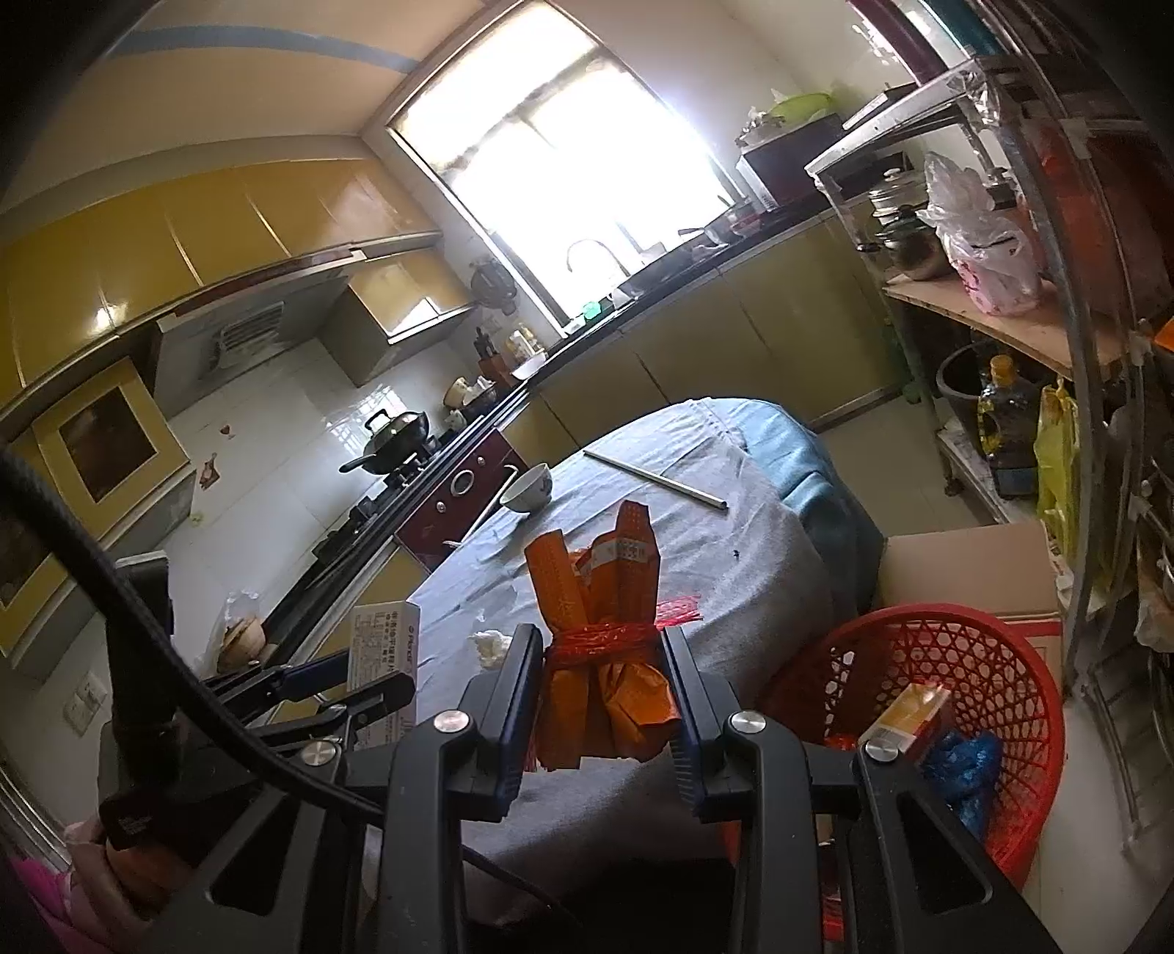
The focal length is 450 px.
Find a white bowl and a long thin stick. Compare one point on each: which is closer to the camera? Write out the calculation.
White bowl: at (527, 494), depth: about 82.3 cm
Long thin stick: at (637, 472), depth: about 67.9 cm
Depths: 67.9 < 82.3
Answer: long thin stick
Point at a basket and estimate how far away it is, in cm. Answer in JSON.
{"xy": [845, 677], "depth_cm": 30.7}
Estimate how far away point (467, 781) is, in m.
0.07
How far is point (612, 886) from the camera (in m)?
0.26
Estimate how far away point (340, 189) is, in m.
1.40
